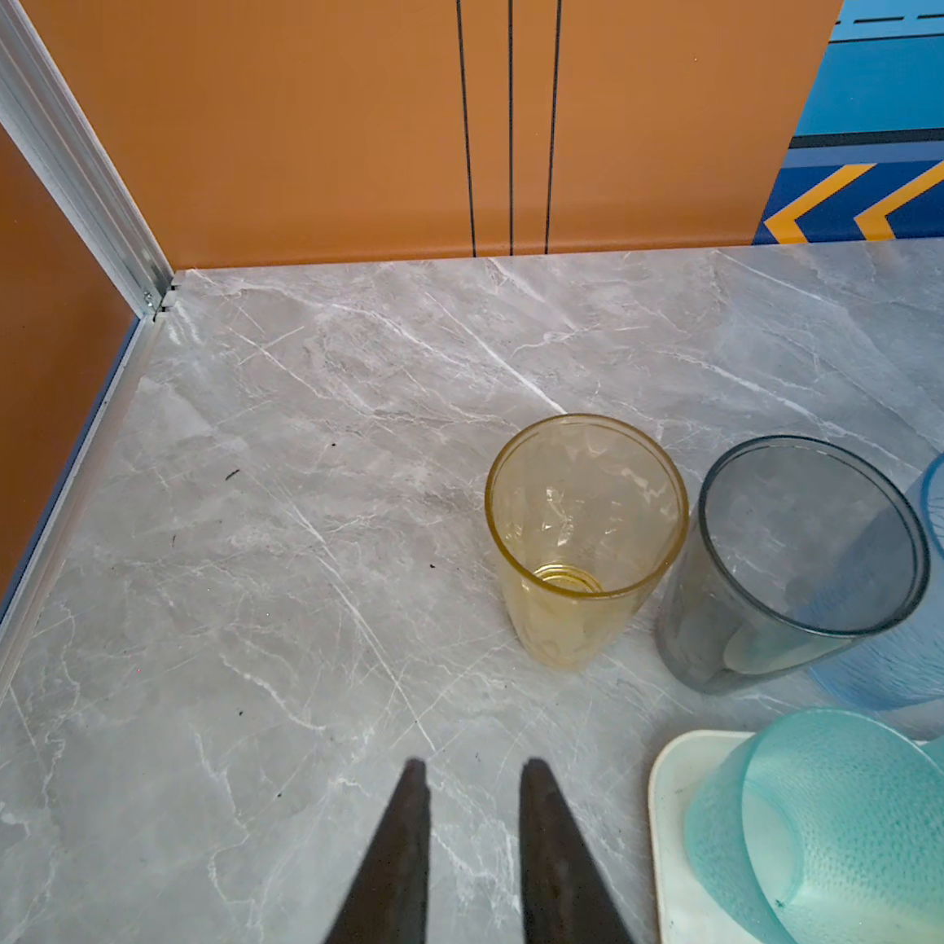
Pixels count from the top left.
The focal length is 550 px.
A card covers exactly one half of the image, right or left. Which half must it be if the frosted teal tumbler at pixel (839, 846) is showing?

left

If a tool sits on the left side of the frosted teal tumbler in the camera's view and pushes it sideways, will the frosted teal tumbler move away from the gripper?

yes

